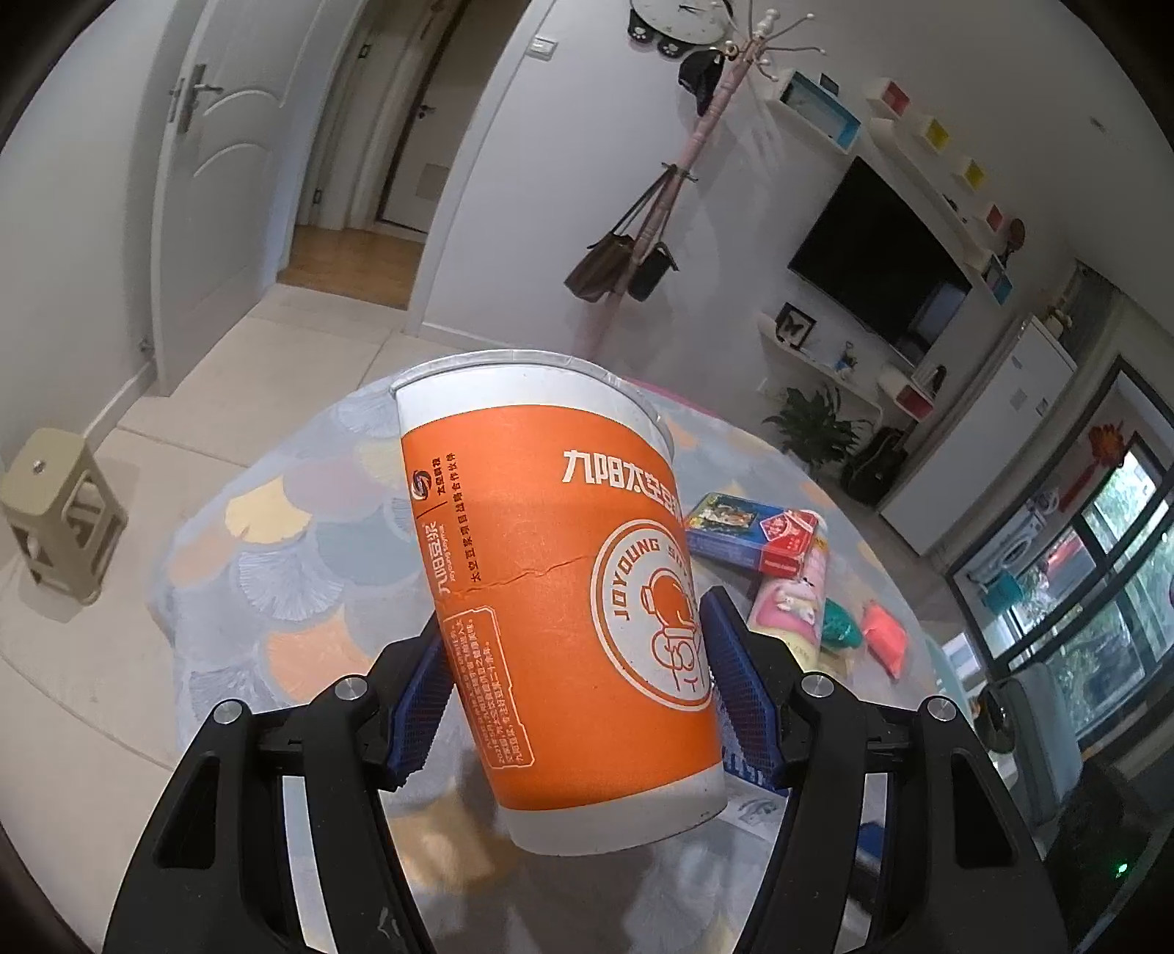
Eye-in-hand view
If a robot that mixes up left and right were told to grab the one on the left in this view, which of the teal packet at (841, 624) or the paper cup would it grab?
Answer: The teal packet.
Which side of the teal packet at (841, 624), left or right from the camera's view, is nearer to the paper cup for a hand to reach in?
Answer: Left.
